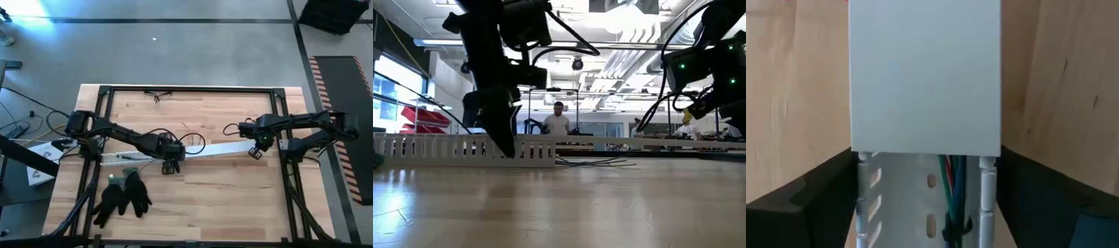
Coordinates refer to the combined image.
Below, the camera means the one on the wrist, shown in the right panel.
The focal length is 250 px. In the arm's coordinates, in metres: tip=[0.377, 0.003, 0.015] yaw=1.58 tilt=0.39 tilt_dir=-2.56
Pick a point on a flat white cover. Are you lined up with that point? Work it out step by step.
Flat white cover: at (926, 62)
Where the gripper would land: (928, 150)
Gap right in the image ≈ 0.004 m
Gap up in the image ≈ 0.036 m
Image right, in the arm's axes = (cos(yaw), sin(yaw)) = (cos(1.58), sin(1.58)) = (-0.009, 1.000)
Image up, in the arm's axes = (-sin(yaw), cos(yaw)) = (-1.000, -0.009)
Move = gap right × image right + gap up × image up = 0.004 × (-0.009, 1.000) + 0.036 × (-1.000, -0.009) = (-0.036, 0.004) m
Target = tip + move = (0.377, 0.003) + (-0.036, 0.004) = (0.341, 0.007) m
Length of the move = √((-0.036)² + 0.004²) = 0.036 m
Lined up (within 0.02 m)? 0.036 ≥ 0.02, so no
